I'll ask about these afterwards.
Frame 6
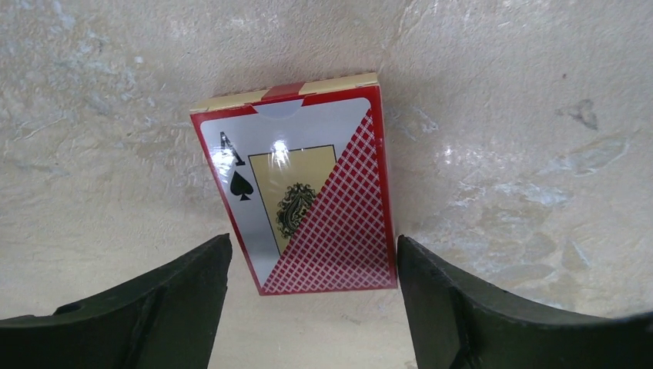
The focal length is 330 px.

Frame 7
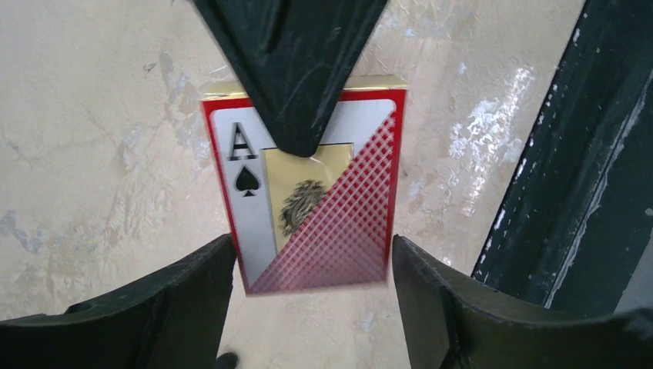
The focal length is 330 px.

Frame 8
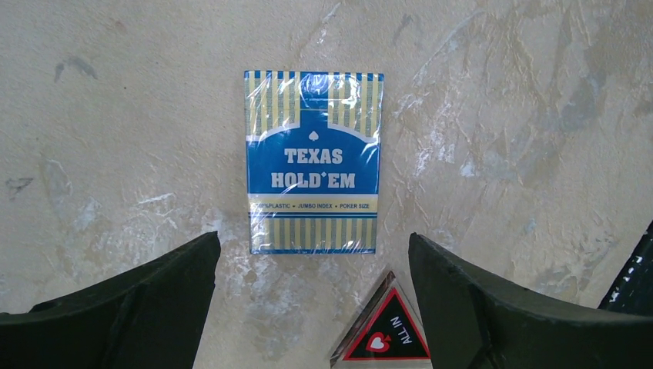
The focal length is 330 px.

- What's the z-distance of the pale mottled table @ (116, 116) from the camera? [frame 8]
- 17.0 cm
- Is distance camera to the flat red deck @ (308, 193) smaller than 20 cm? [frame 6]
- Yes
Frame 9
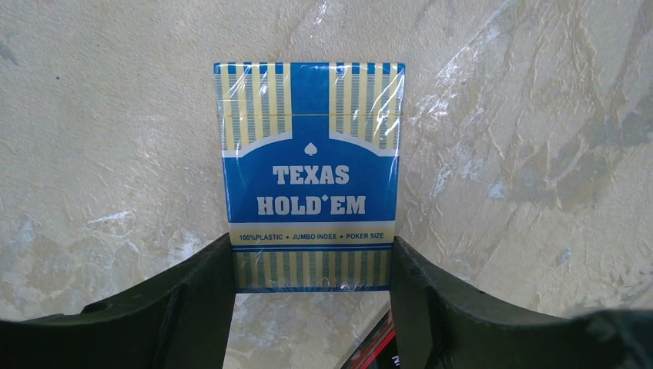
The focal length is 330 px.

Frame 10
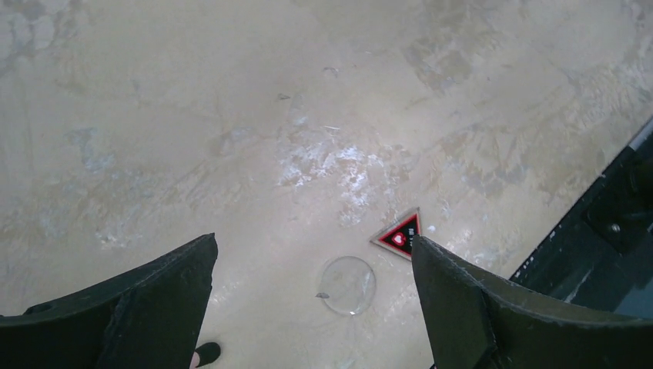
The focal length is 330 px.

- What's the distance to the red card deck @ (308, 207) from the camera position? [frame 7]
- 12.6 cm
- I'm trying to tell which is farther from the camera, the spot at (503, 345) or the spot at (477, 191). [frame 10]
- The spot at (477, 191)
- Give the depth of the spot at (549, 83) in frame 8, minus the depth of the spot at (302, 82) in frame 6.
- 6.0 cm
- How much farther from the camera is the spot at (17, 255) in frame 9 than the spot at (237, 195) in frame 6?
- 2.2 cm
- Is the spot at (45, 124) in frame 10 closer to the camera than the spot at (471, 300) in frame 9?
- No
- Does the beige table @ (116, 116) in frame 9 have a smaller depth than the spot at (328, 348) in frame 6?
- Yes
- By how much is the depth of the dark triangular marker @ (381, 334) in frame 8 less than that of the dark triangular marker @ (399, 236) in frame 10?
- 18.3 cm
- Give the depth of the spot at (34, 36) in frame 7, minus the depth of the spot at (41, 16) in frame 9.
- 20.8 cm
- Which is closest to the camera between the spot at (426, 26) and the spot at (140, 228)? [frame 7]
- The spot at (426, 26)
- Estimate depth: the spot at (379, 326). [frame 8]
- 19.7 cm
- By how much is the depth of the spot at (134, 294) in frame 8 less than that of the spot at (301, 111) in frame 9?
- 3.2 cm
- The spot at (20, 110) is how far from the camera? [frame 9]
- 12.9 cm
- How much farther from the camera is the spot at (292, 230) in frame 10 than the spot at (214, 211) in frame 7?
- 6.0 cm
